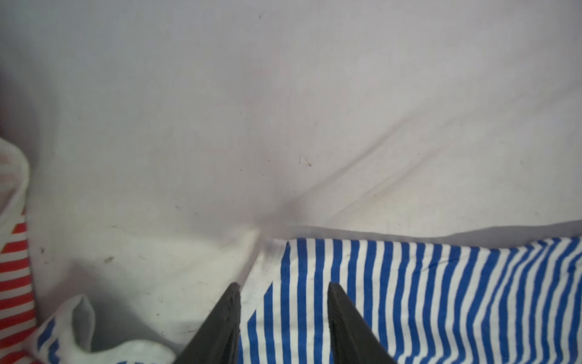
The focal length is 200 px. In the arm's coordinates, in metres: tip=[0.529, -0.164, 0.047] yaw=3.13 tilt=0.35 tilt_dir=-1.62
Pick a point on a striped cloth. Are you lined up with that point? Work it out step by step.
Striped cloth: pixel (451, 305)
Where the gripper would land: (283, 269)
Offset right in the image ≈ 0.103 m
Offset up in the image ≈ -0.025 m
Image right, in the arm's axes = (cos(yaw), sin(yaw)) = (cos(3.13), sin(3.13)) = (-1.000, 0.012)
Image up, in the arm's axes = (-sin(yaw), cos(yaw)) = (-0.012, -1.000)
Move = offset right · image right + offset up · image up = 0.103 · (-1.000, 0.012) + (-0.025) · (-0.012, -1.000) = (-0.103, 0.026) m
Target = tip + move = (0.529, -0.164) + (-0.103, 0.026) = (0.426, -0.138) m
Distance to move = √((-0.103)² + 0.026²) = 0.106 m
Lined up (within 0.02 m)? 0.106 ≥ 0.02, so no
